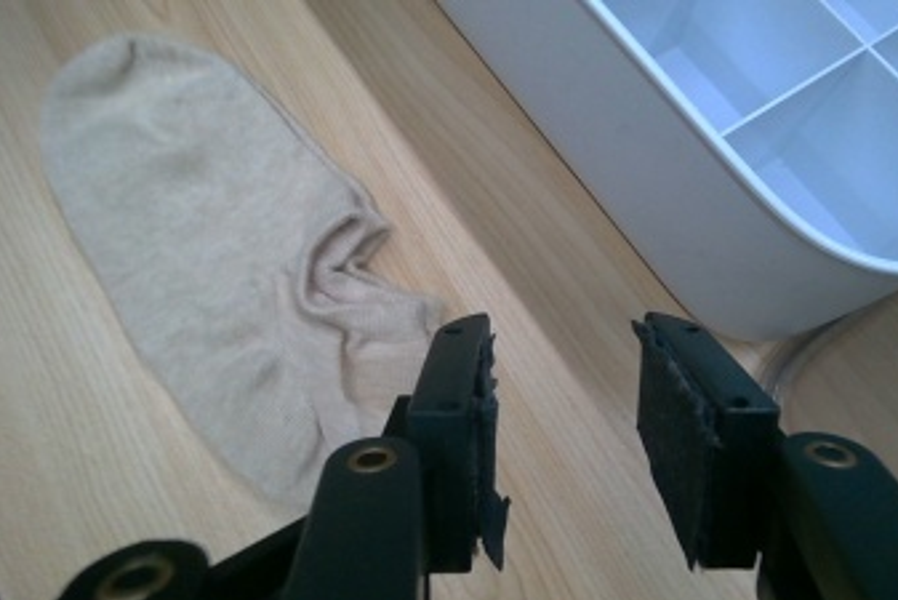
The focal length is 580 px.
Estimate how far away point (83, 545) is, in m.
0.171
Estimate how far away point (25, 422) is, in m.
0.181
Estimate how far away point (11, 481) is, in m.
0.175
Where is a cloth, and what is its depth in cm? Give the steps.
Location: (227, 228)
Edges: (131, 336), (321, 153)
Span in the image = √((321 − 131)² + (336 − 153)²) = 264 px
Physical span ≈ 9.0 cm
Depth = focal length × physical span ÷ span in the image = 580 × 9.0 ÷ 264 = 19.8 cm
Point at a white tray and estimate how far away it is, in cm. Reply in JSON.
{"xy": [816, 145], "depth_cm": 20.1}
